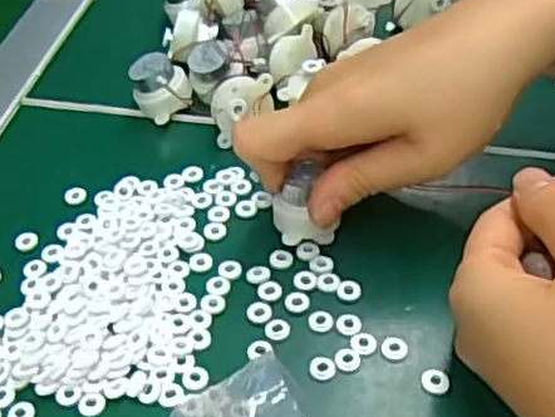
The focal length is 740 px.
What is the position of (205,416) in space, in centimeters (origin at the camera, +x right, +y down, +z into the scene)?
(-2.9, 8.2, 28.8)

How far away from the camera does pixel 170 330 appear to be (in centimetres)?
31.3

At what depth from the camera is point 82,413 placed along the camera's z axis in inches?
11.45

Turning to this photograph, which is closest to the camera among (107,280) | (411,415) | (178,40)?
(411,415)

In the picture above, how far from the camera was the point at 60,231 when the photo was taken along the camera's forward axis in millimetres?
357

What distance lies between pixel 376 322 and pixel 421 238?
2.39 inches

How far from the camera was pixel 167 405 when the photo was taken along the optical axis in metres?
0.293

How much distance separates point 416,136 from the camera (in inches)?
12.00

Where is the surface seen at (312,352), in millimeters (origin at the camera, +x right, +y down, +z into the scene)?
(14, 61, 311)

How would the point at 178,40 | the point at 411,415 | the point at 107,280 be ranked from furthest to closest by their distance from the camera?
the point at 178,40 → the point at 107,280 → the point at 411,415

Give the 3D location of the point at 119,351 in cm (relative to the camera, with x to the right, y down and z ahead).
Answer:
(-6.6, 6.0, 30.4)

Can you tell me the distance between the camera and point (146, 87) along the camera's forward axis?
0.405 metres

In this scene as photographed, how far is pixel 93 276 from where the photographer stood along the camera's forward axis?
0.327 meters

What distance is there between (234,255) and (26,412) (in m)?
0.115

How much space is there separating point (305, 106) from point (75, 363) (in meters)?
0.144

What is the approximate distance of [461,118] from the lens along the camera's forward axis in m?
0.302

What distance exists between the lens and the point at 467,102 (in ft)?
0.987

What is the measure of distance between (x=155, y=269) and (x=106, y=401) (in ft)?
0.225

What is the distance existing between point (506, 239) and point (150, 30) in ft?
1.160

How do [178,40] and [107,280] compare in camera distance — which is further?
[178,40]

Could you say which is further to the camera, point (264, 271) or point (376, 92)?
point (264, 271)

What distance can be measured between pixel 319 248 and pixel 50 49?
24.1 centimetres

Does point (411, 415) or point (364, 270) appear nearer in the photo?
point (411, 415)
